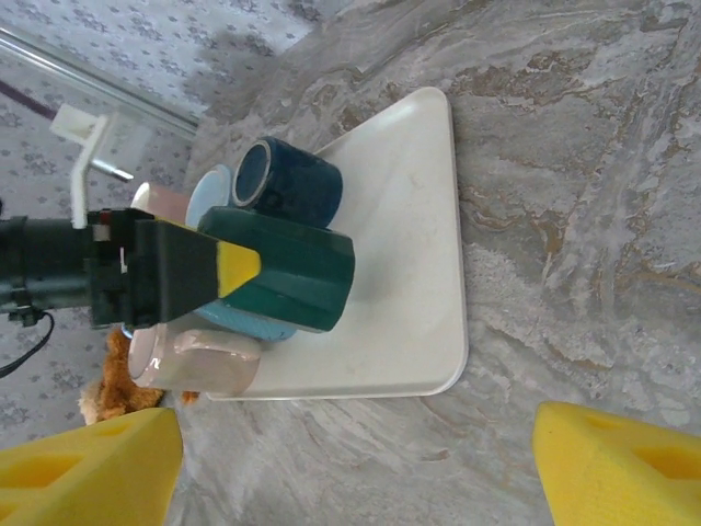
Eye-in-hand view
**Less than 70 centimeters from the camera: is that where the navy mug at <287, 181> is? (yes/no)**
yes

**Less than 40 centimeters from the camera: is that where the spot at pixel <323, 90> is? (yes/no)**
no

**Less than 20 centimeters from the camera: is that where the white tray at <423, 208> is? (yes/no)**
no

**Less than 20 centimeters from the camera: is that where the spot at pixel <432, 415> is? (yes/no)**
no

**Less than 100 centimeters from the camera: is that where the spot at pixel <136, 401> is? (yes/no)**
yes

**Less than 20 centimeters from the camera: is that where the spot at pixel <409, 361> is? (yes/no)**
no

